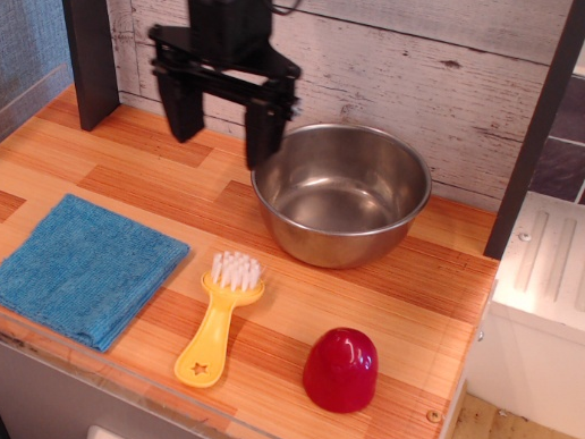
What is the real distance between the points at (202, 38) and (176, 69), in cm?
3.9
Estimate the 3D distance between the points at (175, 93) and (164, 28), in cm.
3.8
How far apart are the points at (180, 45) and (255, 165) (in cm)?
8.1
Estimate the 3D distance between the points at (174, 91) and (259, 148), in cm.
6.4
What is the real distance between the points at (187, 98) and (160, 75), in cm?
2.5
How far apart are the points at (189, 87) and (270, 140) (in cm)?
6.1
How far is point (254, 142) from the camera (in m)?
0.398
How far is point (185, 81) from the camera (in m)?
0.415
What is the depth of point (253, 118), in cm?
38.6
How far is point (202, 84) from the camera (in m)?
0.408
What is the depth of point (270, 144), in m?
0.417
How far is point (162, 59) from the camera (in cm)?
41.4
